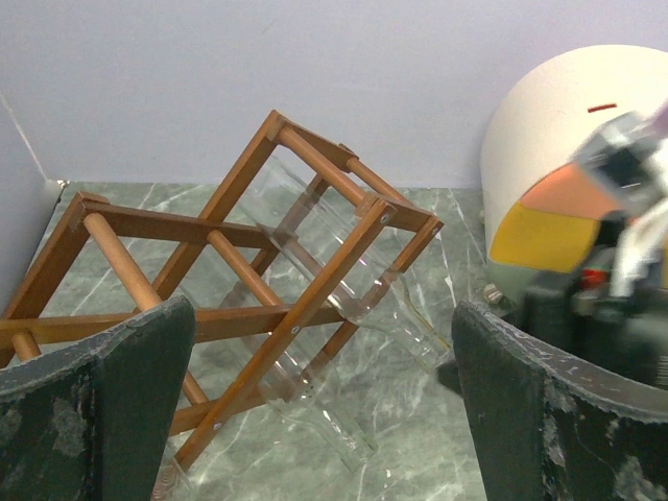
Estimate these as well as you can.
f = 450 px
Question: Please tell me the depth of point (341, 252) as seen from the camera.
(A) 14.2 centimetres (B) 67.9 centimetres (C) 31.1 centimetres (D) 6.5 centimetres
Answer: (C)

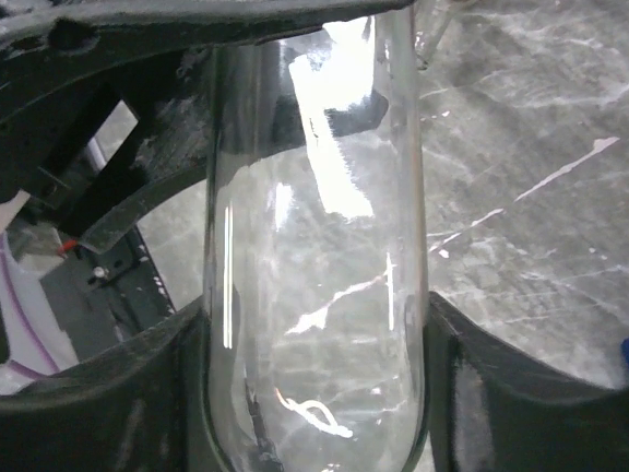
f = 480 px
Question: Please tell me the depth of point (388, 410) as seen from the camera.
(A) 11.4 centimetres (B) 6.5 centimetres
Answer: (A)

